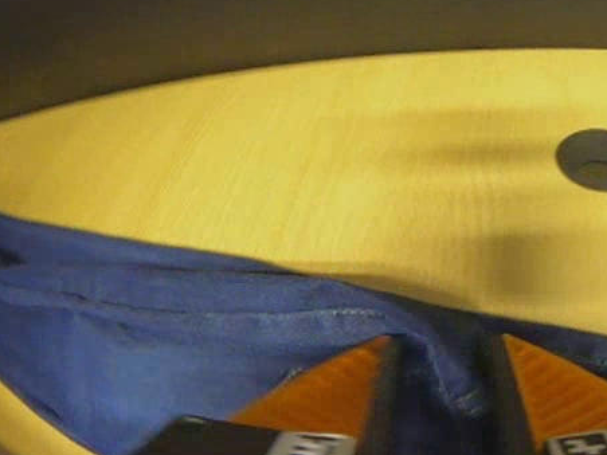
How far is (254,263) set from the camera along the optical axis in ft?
0.760

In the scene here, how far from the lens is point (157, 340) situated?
0.659ft

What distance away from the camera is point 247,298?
19.7cm

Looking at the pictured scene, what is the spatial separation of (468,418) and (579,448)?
0.080 m

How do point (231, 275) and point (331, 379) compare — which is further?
point (231, 275)

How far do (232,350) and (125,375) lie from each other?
68 millimetres

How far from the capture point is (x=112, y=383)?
0.649ft

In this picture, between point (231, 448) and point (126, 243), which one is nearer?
point (231, 448)

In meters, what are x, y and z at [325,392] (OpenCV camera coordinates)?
(0.003, 0.048, 0.105)

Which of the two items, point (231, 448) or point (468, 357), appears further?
point (468, 357)

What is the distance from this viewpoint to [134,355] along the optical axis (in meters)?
0.202

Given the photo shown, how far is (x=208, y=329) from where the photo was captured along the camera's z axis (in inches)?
7.64

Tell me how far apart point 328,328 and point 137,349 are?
0.347 ft

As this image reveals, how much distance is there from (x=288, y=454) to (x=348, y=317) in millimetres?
99

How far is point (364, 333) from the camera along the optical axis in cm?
16.1

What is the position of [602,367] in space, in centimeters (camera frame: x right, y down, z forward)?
(10.5, 6.4, 12.4)

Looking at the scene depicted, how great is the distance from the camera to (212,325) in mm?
194

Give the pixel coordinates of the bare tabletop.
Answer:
(320, 146)
